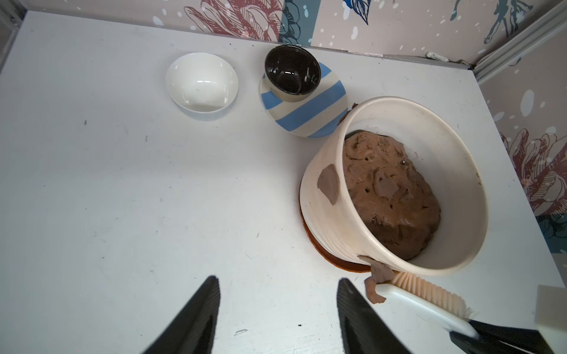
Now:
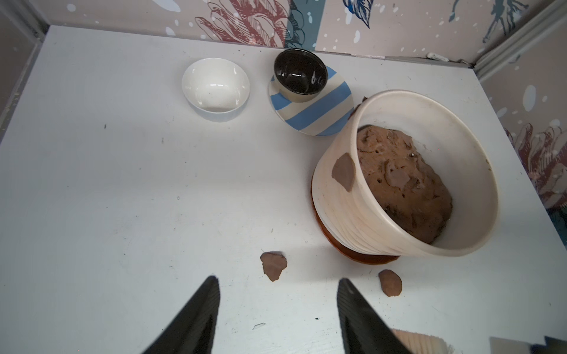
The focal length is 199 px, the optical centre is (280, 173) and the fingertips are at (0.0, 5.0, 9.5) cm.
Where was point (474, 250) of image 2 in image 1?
[459, 268]
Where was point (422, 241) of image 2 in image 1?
[403, 259]
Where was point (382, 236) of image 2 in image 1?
[364, 251]
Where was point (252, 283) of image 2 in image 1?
[236, 289]
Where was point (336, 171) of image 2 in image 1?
[321, 182]
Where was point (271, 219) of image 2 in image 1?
[257, 223]
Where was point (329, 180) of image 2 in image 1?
[315, 190]
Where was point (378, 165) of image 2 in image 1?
[367, 173]
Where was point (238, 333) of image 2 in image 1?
[219, 339]
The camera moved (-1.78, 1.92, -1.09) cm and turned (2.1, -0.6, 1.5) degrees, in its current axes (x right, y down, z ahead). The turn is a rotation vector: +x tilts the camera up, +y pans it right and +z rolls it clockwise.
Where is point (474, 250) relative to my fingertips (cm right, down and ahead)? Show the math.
In image 1: (459, 268)
Lens distortion: small
With the camera's turn undone = (459, 268) rotated by (-2.1, 0.6, -1.5) degrees = (469, 273)
Disparity in y = 273 − 250 = 23 px
Pixels from centre = 273 − 173 = 100 px
Depth = (focal length × move down − pixels from centre × move ahead) ÷ disparity = (199 × 1.92 − 100 × (-1.09)) ÷ 23 = (382.08 − (-109)) ÷ 23 = 491.08 ÷ 23 = 21.4 cm
Right of the camera ≈ 21.0 cm
Down from the camera ≈ 7.8 cm
Offset = (right, down, depth) − fingertips = (21.0, 7.8, 21.4) − (0.0, 5.0, 9.5) = (21.0, 2.8, 11.9) cm
Would closing now pinch that exact spot? no
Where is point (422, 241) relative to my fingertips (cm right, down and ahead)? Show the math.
In image 1: (403, 259)
Lens distortion: small
With the camera's turn undone = (403, 259) rotated by (-2.1, 0.6, -1.5) degrees = (410, 265)
Disparity in y = 265 − 241 = 24 px
Pixels from centre = 265 − 173 = 92 px
Depth = (focal length × move down − pixels from centre × move ahead) ÷ disparity = (199 × 1.92 − 92 × (-1.09)) ÷ 24 = (382.08 − (-100.28)) ÷ 24 = 482.36 ÷ 24 = 20.1 cm
Right of the camera ≈ 14.4 cm
Down from the camera ≈ 6.5 cm
Offset = (right, down, depth) − fingertips = (14.4, 6.5, 20.1) − (0.0, 5.0, 9.5) = (14.4, 1.5, 10.6) cm
Would closing now pinch that exact spot? no
